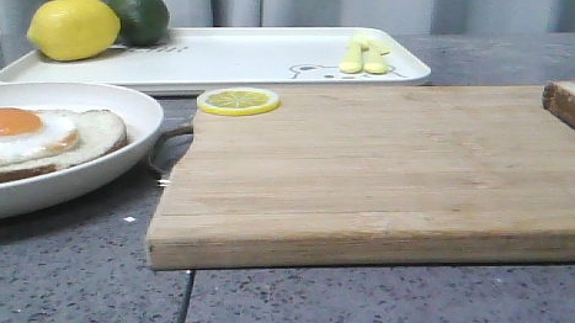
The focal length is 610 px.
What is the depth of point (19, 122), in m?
0.34
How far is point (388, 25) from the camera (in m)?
0.82
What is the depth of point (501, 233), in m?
0.26
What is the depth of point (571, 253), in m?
0.26
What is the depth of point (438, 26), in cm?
82.9
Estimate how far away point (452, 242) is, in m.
0.26
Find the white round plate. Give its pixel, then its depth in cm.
(142, 118), 39.4 cm
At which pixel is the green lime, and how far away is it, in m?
(144, 17), 0.656 m
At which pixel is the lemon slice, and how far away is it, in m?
(265, 101), 0.412 m
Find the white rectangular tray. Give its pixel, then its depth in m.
(341, 64), 0.570 m
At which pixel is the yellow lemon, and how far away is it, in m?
(69, 27), 0.589 m
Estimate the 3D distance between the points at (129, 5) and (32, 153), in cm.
37.9
